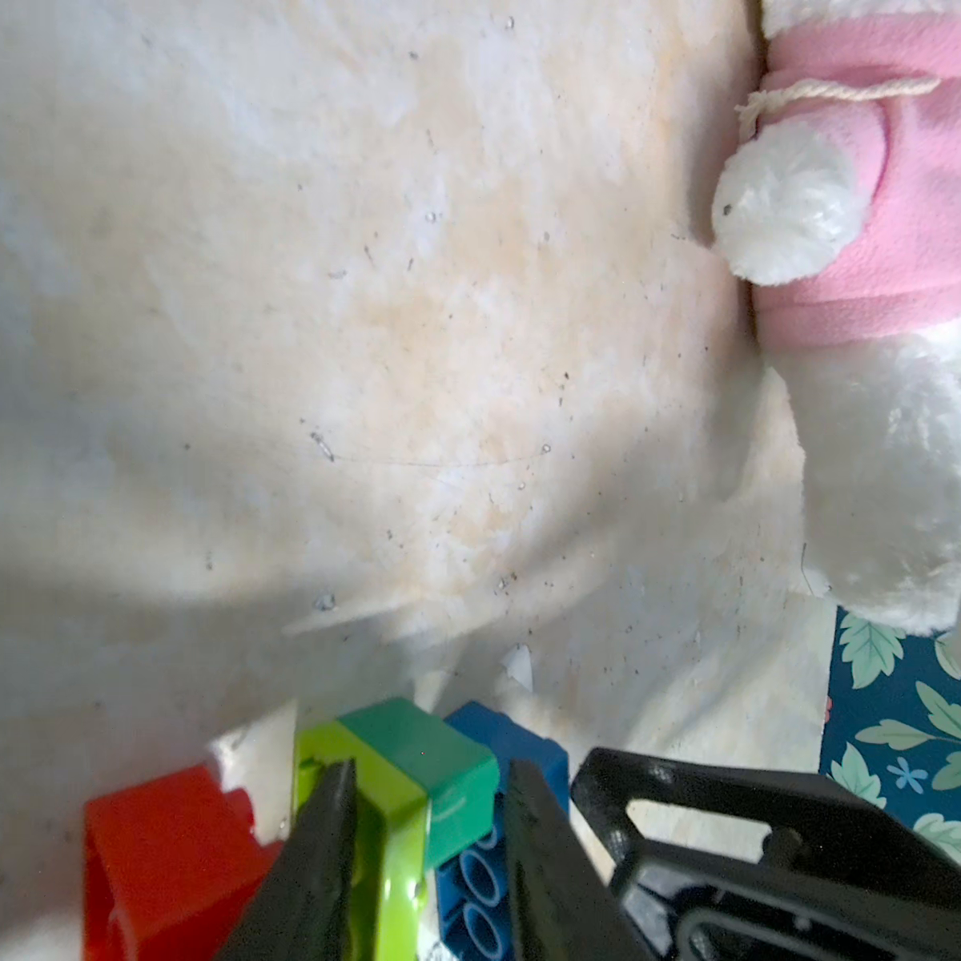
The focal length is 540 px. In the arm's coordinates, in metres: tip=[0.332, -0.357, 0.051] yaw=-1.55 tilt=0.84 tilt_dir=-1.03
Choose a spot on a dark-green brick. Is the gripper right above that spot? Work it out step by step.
Dark-green brick: at (428, 753)
Where the gripper would land: (435, 784)
Offset right in the picture ≈ 0.006 m
Offset up in the picture ≈ 0.000 m
Picture right, in the arm's axes = (cos(yaw), sin(yaw)) = (cos(-1.55), sin(-1.55)) = (0.021, -1.000)
Picture up, in the arm's axes = (-sin(yaw), cos(yaw)) = (1.000, 0.021)
Move = offset right × picture right + offset up × picture up = 0.006 × (0.021, -1.000) + 0.000 × (1.000, 0.021) = (0.000, -0.006) m
New position = tip + move = (0.332, -0.357) + (0.000, -0.006) = (0.332, -0.363) m
Length of the move = √(0.000² + (-0.006)²) = 0.006 m
Lined up (within 0.02 m)? 0.006 < 0.02, so yes
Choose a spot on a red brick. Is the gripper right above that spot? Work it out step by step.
Red brick: at (162, 847)
Where the gripper would land: (435, 784)
Offset right in the picture ≈ -0.040 m
Offset up in the picture ≈ 0.001 m
Picture right, in the arm's axes = (cos(yaw), sin(yaw)) = (cos(-1.55), sin(-1.55)) = (0.021, -1.000)
Picture up, in the arm's axes = (-sin(yaw), cos(yaw)) = (1.000, 0.021)
Move = offset right × picture right + offset up × picture up = -0.040 × (0.021, -1.000) + 0.001 × (1.000, 0.021) = (0.000, 0.040) m
New position = tip + move = (0.332, -0.357) + (0.000, 0.040) = (0.332, -0.317) m
Length of the move = √(0.000² + 0.040²) = 0.040 m
Lined up (within 0.02 m)? 0.040 ≥ 0.02, so no
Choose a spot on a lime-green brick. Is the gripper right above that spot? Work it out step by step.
Lime-green brick: at (403, 820)
Where the gripper would land: (435, 784)
Offset right in the picture ≈ -0.007 m
Offset up in the picture ≈ -0.002 m
Picture right, in the arm's axes = (cos(yaw), sin(yaw)) = (cos(-1.55), sin(-1.55)) = (0.021, -1.000)
Picture up, in the arm's axes = (-sin(yaw), cos(yaw)) = (1.000, 0.021)
Move = offset right × picture right + offset up × picture up = -0.007 × (0.021, -1.000) + (-0.002) × (1.000, 0.021) = (-0.002, 0.007) m
New position = tip + move = (0.332, -0.357) + (-0.002, 0.007) = (0.330, -0.350) m
Length of the move = √((-0.002)² + 0.007²) = 0.007 m
Lined up (within 0.02 m)? 0.007 < 0.02, so yes
